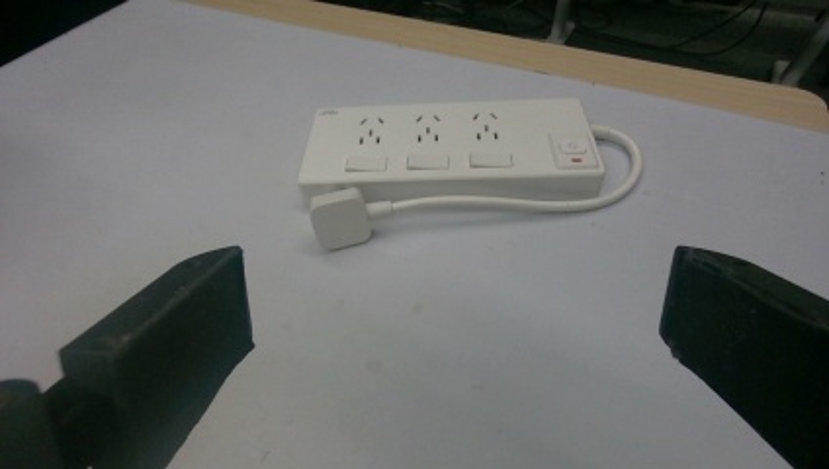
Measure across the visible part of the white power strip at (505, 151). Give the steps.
True size ≈ 24.4 cm
Opposite edges: (300, 184), (620, 134)
Apparent size = √((620 - 300)² + (184 - 134)²) = 324 px
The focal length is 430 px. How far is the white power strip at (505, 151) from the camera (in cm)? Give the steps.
Depth = focal length · true size / apparent size = 430 · 24.4 / 324 = 32.4 cm
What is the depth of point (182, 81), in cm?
43.6
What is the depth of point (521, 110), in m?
0.326
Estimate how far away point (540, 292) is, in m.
0.258
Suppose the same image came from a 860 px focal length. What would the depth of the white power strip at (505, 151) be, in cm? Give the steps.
Depth = focal length · true size / apparent size = 860 · 24.4 / 324 = 64.8 cm
